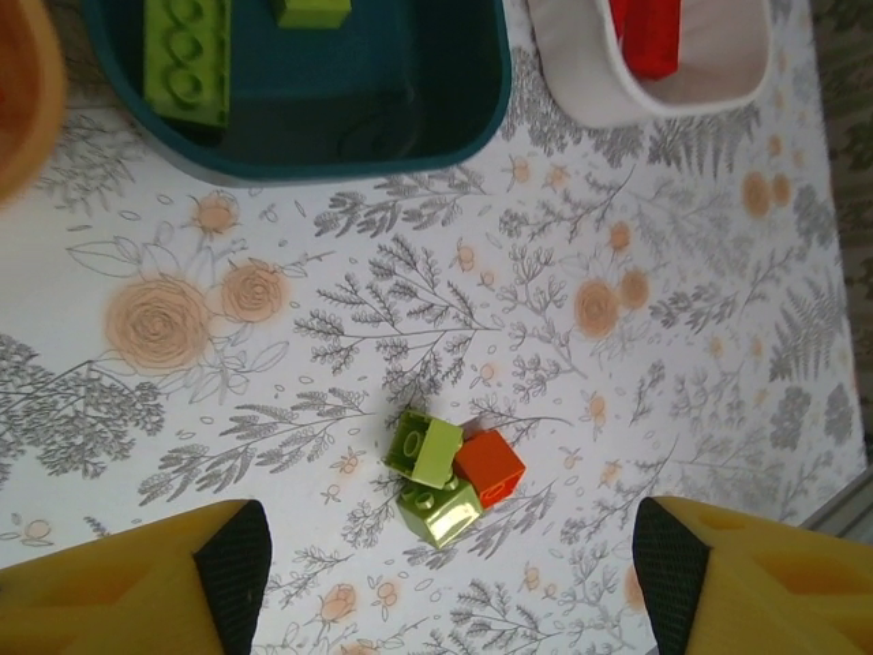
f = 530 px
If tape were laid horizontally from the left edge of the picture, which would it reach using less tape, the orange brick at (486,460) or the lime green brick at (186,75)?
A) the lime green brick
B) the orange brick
A
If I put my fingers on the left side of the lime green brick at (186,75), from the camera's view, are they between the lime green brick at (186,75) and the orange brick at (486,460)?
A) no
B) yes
A
